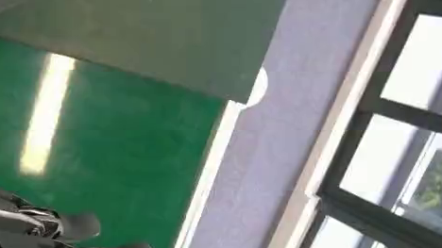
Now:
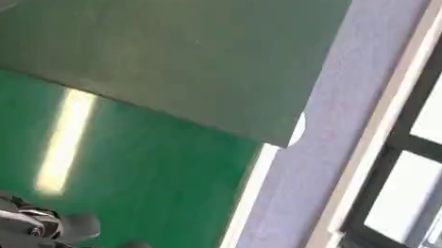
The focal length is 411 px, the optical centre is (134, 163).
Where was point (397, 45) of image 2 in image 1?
[366, 10]
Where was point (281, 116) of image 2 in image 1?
[240, 72]
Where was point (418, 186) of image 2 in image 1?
[391, 148]
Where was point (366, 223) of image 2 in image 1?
[342, 186]
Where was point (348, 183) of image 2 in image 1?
[323, 148]
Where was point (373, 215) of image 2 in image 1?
[347, 178]
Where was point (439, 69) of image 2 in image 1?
[407, 31]
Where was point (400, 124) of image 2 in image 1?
[371, 89]
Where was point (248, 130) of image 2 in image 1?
[209, 86]
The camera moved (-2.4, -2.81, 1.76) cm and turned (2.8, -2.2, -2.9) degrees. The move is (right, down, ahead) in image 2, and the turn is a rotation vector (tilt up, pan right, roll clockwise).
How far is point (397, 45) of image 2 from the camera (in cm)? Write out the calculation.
In image 1: (366, 10)
Lens distortion: small
Corrected for the turn = (366, 10) rotated by (-2.8, 2.2, 2.9) degrees = (390, 42)
Parallax in x = 390 − 397 = -7 px, too small to triangulate
Depth by eye ≈ 225.1 cm
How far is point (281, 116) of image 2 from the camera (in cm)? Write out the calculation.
In image 1: (240, 72)
Lens distortion: small
Corrected for the turn = (240, 72) rotated by (-2.8, 2.2, 2.9) degrees = (260, 98)
Parallax in x = 260 − 281 = -21 px
Pixels from centre = 260 − 134 = 126 px
Depth = (focal length × move right − pixels from centre × move ahead) / parallax = (411 × (-2.4) − 126 × 1.76) / (-21) = (-986.4 − 221.76) / (-21) = -1208.16 / (-21) = 57.5 cm
